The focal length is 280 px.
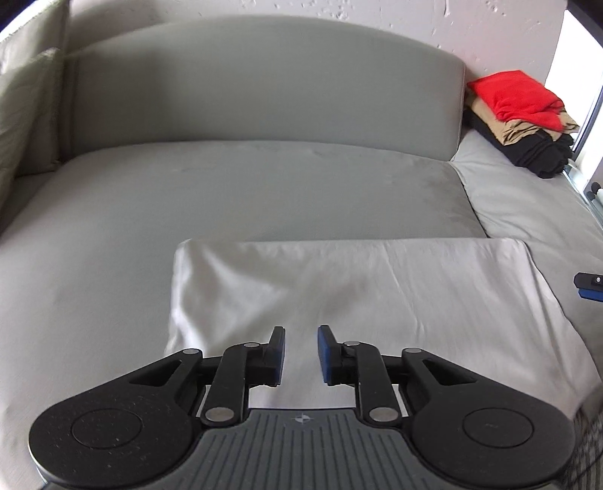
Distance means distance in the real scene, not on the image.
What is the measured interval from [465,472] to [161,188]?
15.95 inches

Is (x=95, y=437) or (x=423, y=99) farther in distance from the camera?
(x=423, y=99)

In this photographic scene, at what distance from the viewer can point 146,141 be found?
46.4 cm

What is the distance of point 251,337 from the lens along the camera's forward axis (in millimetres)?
197

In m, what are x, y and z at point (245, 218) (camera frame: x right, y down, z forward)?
(-0.065, -0.056, 0.308)

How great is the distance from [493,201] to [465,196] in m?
0.051

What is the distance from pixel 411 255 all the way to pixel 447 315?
0.082 m

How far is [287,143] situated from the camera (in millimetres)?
444

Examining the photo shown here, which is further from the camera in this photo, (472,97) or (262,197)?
(472,97)

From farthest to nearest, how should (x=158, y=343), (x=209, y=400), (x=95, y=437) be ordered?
(x=158, y=343) → (x=209, y=400) → (x=95, y=437)

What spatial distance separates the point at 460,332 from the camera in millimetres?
223

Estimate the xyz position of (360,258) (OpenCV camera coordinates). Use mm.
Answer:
(58, -10, 281)

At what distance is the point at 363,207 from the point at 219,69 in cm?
38.3

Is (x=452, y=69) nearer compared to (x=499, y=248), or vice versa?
(x=499, y=248)

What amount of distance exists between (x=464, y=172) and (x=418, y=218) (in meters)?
0.213

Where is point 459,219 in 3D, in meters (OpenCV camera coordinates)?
(0.224, -0.069, 0.355)

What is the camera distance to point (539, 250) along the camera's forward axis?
11.45 inches

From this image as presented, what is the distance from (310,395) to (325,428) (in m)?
0.126

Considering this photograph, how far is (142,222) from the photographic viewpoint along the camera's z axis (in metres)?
0.290

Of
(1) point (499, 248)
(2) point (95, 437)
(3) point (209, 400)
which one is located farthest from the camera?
(1) point (499, 248)

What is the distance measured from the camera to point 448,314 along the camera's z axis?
0.779ft

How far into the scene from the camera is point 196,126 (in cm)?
46.2

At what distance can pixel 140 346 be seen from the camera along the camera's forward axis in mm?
192
